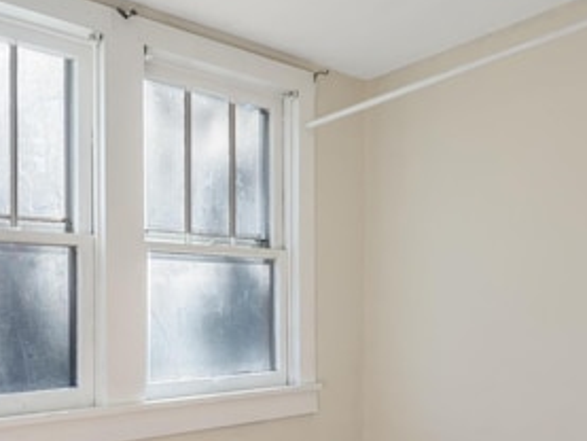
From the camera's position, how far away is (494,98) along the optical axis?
2.95 m

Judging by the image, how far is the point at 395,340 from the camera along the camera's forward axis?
3246mm

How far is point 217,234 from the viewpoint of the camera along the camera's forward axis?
296 centimetres

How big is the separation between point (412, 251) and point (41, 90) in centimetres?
188

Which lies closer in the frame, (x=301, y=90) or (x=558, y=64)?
(x=558, y=64)

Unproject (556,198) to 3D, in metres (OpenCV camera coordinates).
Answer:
(1.09, -0.07, 2.68)

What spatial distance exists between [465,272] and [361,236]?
69cm

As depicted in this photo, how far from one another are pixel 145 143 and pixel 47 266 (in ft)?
2.24

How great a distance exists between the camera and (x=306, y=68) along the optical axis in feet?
10.8

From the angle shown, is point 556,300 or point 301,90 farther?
point 301,90

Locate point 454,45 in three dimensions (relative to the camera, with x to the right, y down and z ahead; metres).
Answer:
(0.76, -0.80, 3.12)

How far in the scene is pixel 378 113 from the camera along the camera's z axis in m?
3.50

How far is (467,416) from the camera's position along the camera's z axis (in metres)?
2.87

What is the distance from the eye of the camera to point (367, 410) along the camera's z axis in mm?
3335

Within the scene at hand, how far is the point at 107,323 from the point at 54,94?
928mm

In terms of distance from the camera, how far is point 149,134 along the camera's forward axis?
2784mm

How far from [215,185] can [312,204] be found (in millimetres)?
540

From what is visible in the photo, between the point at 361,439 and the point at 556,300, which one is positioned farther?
the point at 361,439

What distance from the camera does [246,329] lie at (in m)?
3.04

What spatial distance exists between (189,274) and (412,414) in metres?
1.35

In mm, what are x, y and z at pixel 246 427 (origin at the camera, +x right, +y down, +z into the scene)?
(-222, 981, 2807)
